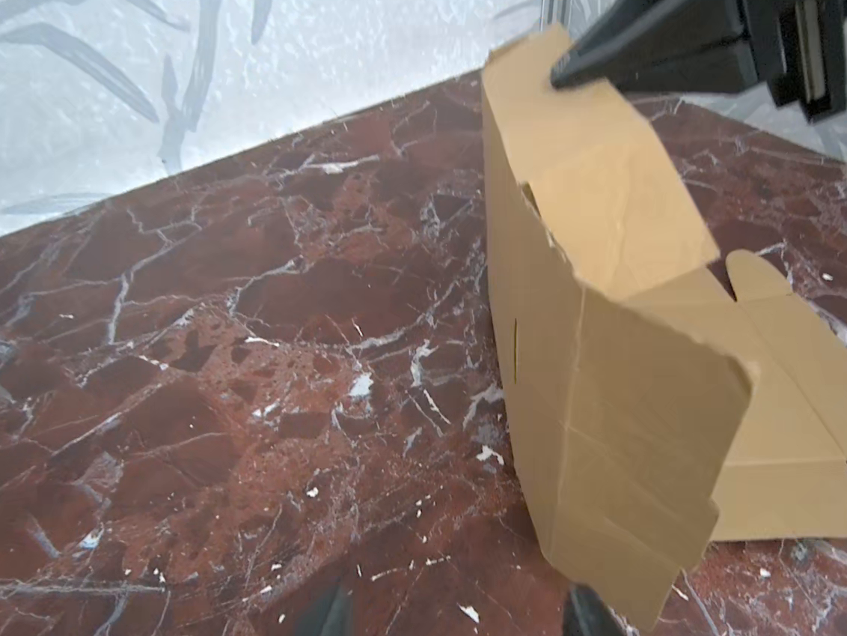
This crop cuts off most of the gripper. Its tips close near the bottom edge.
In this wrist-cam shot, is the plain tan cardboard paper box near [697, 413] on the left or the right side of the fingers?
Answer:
right
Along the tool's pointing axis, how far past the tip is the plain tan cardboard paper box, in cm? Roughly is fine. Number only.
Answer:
5
